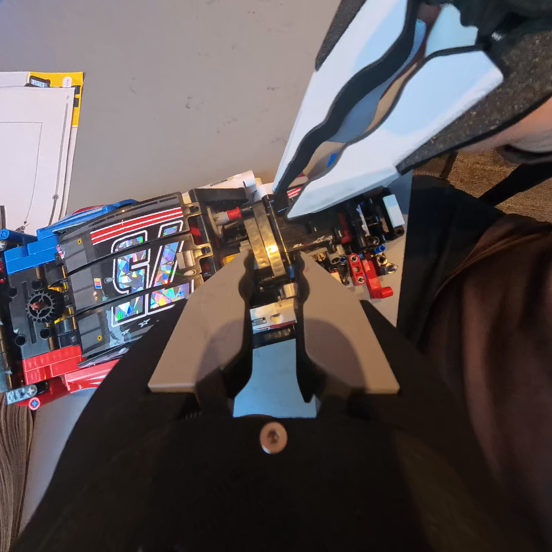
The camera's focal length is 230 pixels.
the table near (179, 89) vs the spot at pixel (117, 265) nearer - the spot at pixel (117, 265)
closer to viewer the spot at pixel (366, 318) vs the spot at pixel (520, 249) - the spot at pixel (366, 318)
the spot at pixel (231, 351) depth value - 7.3 centimeters
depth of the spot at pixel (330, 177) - 12.0 centimeters
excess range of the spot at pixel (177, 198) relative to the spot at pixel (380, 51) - 3.4 centimeters
